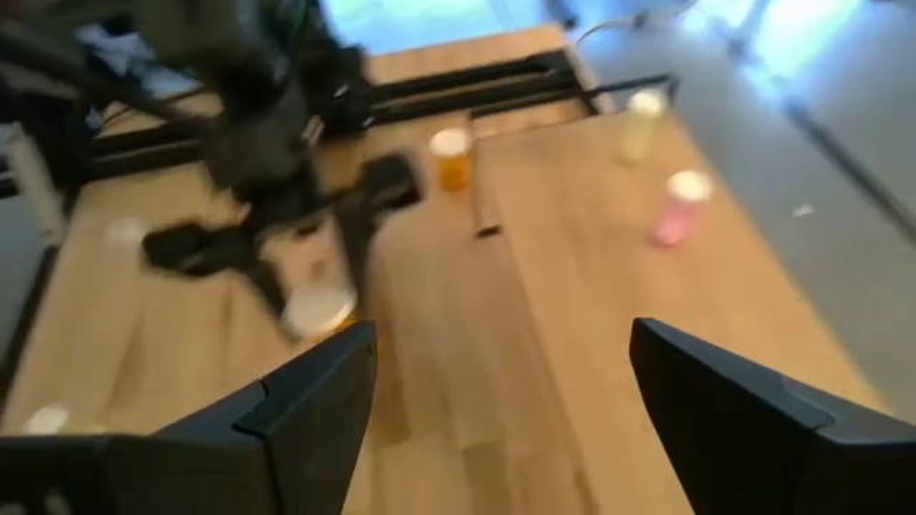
> Estimate how far the small pink bottle at column 689, row 183 sits to the left or right of the gripper tips.
a: left 14 centimeters
b: right 14 centimeters
b
> Sideways move to line up with the yellowish bottle at column 647, row 106, please.
a: right 13 centimeters
b: left 13 centimeters
a
> Quick one: in the hand's frame, is the yellowish bottle at column 647, row 106 up or down from the tool line, and how far?
a: down 4 centimeters
b: up 4 centimeters
b
